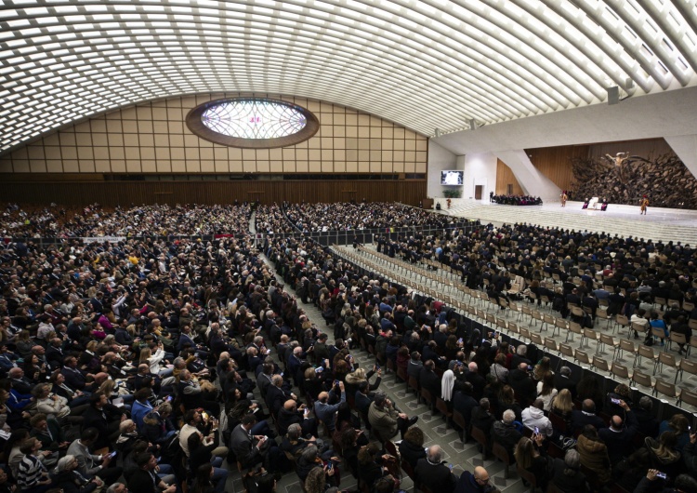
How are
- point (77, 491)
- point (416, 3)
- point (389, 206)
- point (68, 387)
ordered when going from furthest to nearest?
1. point (389, 206)
2. point (416, 3)
3. point (68, 387)
4. point (77, 491)

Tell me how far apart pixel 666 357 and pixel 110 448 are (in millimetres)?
9639

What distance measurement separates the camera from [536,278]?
13.0 meters

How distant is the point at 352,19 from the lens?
65.3 feet

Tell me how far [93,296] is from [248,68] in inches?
1072

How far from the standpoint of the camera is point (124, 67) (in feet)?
89.8

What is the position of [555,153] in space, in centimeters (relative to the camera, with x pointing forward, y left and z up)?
(3597, -2043, 923)

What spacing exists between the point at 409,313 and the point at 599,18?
46.2ft

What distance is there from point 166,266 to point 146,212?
19.2 meters

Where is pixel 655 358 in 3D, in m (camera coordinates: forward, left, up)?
(7.52, -6.35, -2.31)

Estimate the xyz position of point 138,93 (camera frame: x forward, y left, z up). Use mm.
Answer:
(33531, 19388, 14081)

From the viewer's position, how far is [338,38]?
23109mm

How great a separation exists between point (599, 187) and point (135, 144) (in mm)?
44699

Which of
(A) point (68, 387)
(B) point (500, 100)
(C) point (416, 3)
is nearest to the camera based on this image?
(A) point (68, 387)

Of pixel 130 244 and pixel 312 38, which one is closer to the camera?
pixel 130 244

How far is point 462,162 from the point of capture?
143 ft

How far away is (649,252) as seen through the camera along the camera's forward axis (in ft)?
52.2

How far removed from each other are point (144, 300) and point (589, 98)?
2472cm

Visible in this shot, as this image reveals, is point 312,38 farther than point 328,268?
Yes

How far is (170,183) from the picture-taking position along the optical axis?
126ft

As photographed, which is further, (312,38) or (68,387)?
(312,38)

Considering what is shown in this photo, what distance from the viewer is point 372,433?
555cm

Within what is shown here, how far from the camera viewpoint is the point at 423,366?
21.9ft
